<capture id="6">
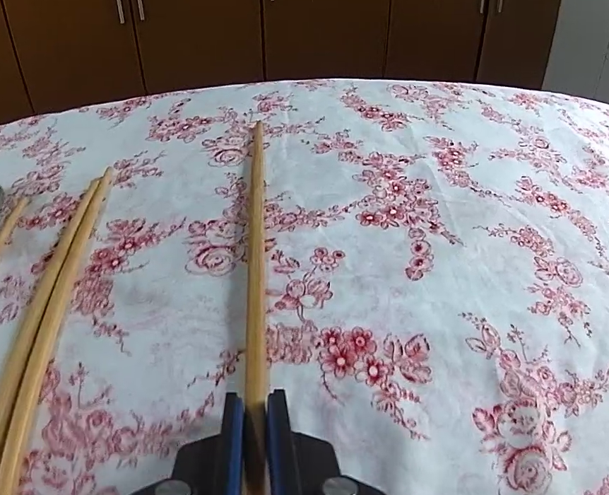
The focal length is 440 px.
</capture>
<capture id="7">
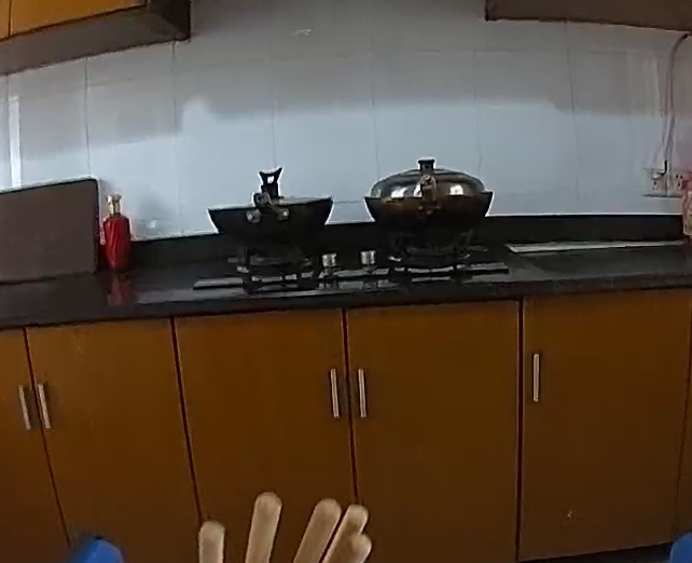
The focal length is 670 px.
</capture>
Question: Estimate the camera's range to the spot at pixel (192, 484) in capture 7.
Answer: Approximately 1457 mm.

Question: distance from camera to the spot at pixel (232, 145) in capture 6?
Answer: Maybe 239 mm.

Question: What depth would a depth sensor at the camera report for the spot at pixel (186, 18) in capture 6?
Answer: The camera is 1116 mm from the spot at pixel (186, 18) in capture 6.

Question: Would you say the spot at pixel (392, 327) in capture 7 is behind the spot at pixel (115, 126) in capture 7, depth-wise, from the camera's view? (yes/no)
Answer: no

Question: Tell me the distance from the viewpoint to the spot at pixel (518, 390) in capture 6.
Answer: Roughly 133 mm from the viewpoint.

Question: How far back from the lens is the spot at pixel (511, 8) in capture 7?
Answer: Roughly 1711 mm from the viewpoint.

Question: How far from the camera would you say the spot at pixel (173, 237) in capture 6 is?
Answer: 181 mm from the camera.

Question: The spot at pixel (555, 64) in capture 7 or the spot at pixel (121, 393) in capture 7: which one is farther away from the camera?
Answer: The spot at pixel (555, 64) in capture 7, it's more distant.

